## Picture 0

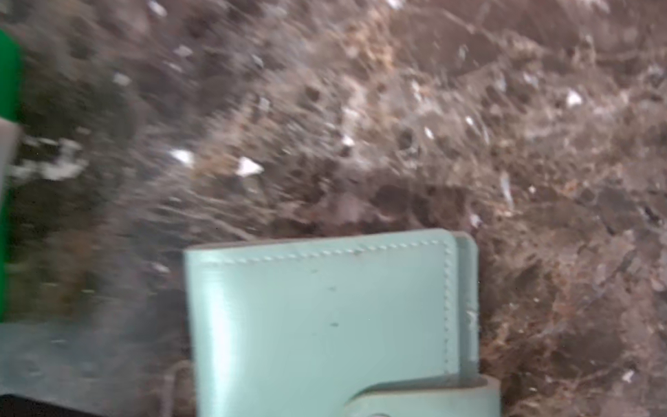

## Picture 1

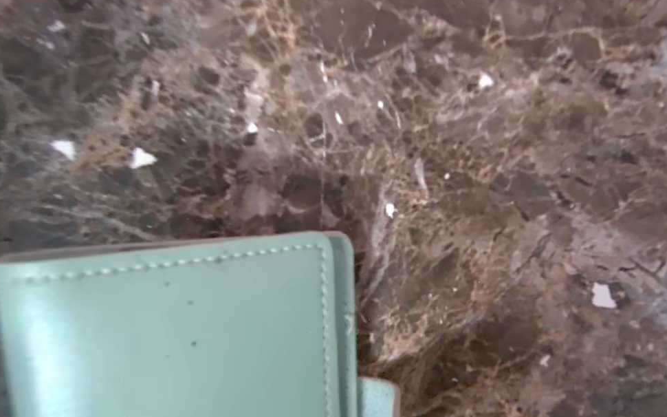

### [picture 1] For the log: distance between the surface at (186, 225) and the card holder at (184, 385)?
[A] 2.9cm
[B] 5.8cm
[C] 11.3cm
B

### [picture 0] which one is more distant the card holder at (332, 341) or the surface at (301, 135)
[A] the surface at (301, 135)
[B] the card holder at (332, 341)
A

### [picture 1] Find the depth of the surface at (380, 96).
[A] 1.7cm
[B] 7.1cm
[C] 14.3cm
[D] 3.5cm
C

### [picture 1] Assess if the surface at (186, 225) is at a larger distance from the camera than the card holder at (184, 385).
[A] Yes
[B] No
A

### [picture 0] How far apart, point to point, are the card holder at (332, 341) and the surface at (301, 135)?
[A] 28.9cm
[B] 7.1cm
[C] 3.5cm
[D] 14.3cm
B

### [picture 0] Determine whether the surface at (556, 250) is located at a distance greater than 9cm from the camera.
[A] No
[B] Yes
B

